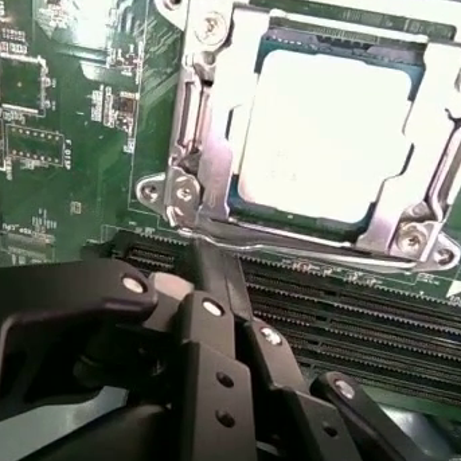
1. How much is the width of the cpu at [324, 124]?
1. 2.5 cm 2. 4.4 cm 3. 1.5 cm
2
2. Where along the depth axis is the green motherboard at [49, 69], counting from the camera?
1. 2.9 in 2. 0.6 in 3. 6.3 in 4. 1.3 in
3
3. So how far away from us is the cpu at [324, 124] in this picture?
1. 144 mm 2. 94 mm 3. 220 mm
1
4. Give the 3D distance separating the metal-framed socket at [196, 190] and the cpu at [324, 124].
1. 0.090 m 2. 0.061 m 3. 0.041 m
3
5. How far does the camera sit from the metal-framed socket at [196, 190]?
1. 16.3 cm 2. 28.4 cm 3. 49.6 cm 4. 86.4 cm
1
